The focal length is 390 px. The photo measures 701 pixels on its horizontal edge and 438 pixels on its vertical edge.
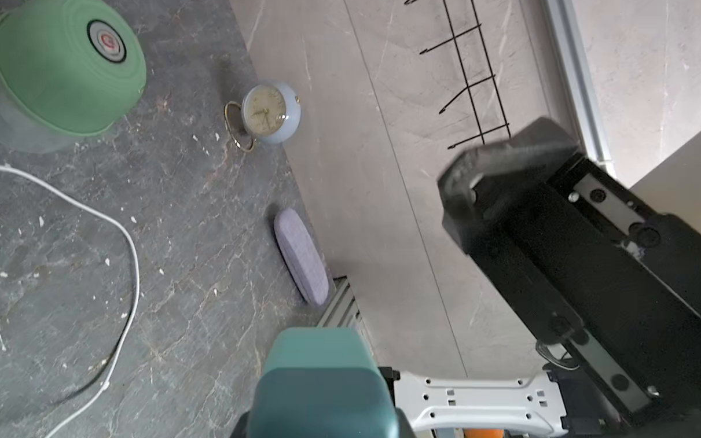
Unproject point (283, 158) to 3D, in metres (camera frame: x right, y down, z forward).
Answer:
(-0.122, -0.103, 0.693)

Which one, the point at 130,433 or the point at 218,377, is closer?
the point at 130,433

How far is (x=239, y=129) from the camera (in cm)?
58.4

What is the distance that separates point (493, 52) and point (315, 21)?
0.305 meters

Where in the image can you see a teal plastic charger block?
(324, 427)

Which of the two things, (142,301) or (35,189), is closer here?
(35,189)

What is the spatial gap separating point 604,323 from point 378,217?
0.609 meters

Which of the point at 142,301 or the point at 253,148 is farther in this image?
the point at 253,148

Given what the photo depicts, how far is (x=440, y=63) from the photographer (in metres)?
0.653

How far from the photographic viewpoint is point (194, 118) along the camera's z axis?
0.494 m

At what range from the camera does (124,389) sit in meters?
0.318

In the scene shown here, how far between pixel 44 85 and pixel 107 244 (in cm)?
14.5

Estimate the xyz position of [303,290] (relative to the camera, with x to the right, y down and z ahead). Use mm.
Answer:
(-76, 106, 610)

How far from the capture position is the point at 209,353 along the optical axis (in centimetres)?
41.4

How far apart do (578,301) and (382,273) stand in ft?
2.087

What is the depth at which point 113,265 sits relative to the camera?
0.337m

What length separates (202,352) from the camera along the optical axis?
0.406 m

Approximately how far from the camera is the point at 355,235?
0.783 m

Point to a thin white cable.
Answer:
(138, 282)

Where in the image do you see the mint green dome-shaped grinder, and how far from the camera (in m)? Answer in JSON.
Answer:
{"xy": [56, 65], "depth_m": 0.231}
